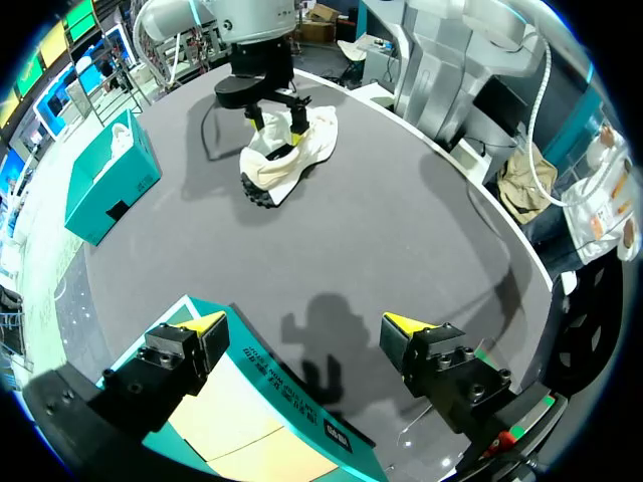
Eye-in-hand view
Need depth of the spot at pixel (x=361, y=129) from the camera. Give it in metres. Digits only. 0.496
how far away is the spot at pixel (x=188, y=220) from the camera in this shot
Give it in metres. Digits only. 0.392
please estimate depth for the spot at pixel (x=279, y=130)
Give it in metres. Digits only. 0.383
Estimate the camera's range to the spot at pixel (x=235, y=170). Give it in metres. Digits only. 0.439
The spot at pixel (x=279, y=130) to the spot at pixel (x=236, y=162), how far, in metres? Digits only. 0.136
What's the camera depth reading for the spot at pixel (x=236, y=162), in metres? Digits only. 0.449
Based on this photo, what's the distance between the spot at pixel (x=495, y=203) and the spot at pixel (x=188, y=220), in metres? Digits only. 0.772
Is the spot at pixel (x=495, y=203) out past 0.9 metres from the camera? No
